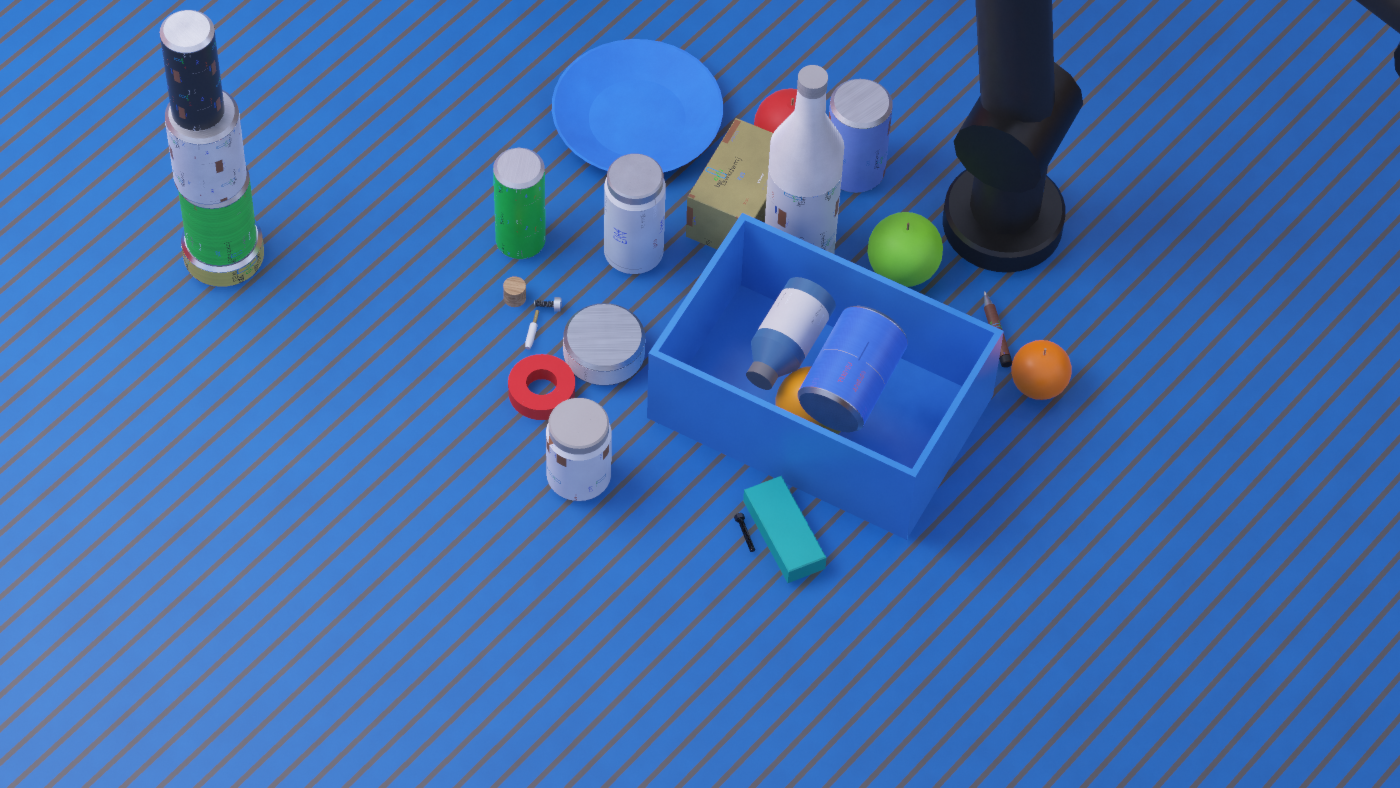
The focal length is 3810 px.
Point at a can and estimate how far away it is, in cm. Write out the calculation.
Location: (192, 70)
Opposite edges: (166, 74), (218, 67)
Apparent span = √((218 - 166)² + (74 - 67)²) = 52 px
True span ≈ 5.1 cm
Distance = focal length · true span / apparent span = 3810 · 5.1 / 52 = 373.7 cm
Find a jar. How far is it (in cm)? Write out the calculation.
Location: (634, 214)
Opposite edges: (604, 213), (664, 213)
Apparent span = 664 - 604 = 60 px
True span ≈ 6.2 cm
Distance = focal length · true span / apparent span = 3810 · 6.2 / 60 = 393.7 cm
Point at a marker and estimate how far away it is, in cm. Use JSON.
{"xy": [997, 324], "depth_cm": 399.5}
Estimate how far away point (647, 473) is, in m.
3.898
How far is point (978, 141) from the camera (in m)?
3.895
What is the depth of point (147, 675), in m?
3.754
